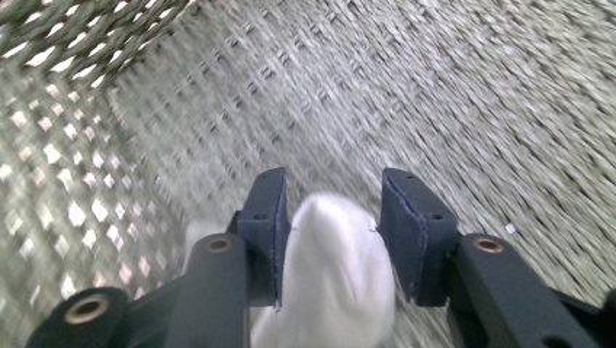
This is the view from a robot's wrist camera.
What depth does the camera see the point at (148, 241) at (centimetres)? roughly 14.1 centimetres
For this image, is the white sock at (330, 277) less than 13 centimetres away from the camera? yes
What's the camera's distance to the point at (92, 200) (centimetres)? roughly 12.5 centimetres
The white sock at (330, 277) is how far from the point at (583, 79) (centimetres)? roughly 13.7 centimetres
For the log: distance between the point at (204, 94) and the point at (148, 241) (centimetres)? roughly 8.0 centimetres
